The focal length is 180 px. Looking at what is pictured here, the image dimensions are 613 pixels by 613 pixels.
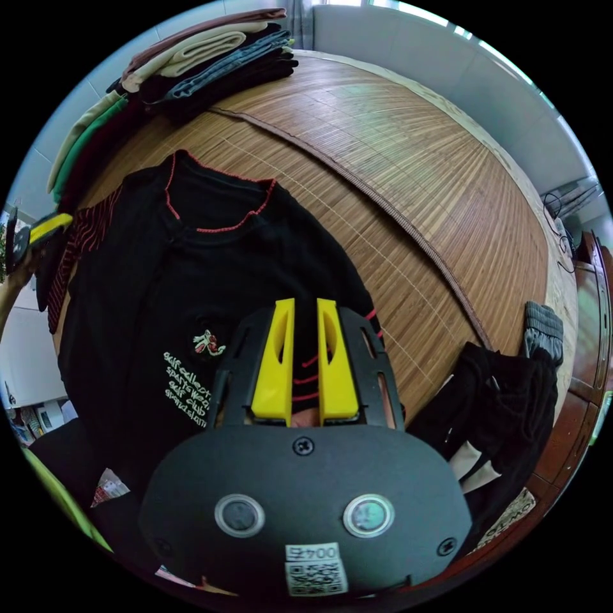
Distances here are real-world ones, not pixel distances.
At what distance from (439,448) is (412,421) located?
0.203ft

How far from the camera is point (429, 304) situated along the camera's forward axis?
146 mm

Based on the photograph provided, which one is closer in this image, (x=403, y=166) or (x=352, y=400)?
(x=352, y=400)

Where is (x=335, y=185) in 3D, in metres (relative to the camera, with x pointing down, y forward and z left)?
(-0.125, 0.150, -0.027)

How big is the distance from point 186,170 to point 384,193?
225 mm

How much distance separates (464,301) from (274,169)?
0.800 ft

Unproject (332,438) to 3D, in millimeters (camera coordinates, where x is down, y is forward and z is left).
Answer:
(39, 46, -8)

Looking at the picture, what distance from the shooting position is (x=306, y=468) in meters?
0.039

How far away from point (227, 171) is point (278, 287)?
0.149m

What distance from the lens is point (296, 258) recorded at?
143 mm

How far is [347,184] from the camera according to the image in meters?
0.150

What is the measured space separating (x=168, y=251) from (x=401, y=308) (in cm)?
23.7

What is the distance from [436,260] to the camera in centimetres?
14.5

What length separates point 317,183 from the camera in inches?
5.90

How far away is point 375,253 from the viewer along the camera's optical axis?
147mm

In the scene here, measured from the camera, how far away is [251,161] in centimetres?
15.1

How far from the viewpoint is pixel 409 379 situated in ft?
0.464

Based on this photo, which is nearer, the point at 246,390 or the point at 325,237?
the point at 246,390

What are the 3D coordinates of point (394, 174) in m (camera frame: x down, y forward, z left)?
(-0.154, 0.151, -0.097)

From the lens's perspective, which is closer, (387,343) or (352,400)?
(352,400)

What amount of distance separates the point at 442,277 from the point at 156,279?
29.7 centimetres
